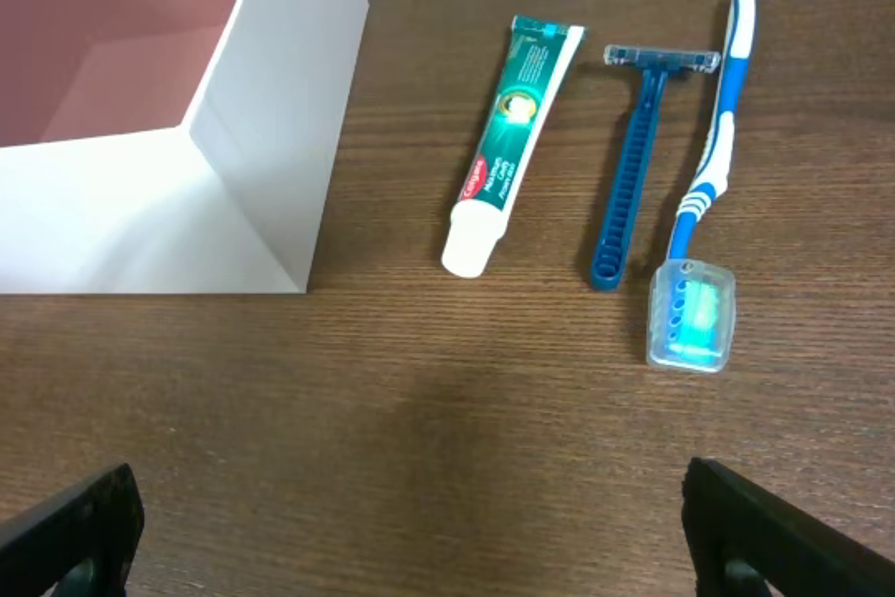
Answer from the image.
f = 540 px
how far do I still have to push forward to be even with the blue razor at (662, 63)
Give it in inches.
6.8 in
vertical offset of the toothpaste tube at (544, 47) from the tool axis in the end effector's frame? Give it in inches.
up: 2.9 in
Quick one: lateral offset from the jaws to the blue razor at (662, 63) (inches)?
right: 4.3 in
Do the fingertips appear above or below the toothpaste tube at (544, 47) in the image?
below
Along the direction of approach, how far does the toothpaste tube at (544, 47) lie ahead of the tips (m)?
0.201 m
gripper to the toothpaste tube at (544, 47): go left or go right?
right
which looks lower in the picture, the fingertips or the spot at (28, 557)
the spot at (28, 557)
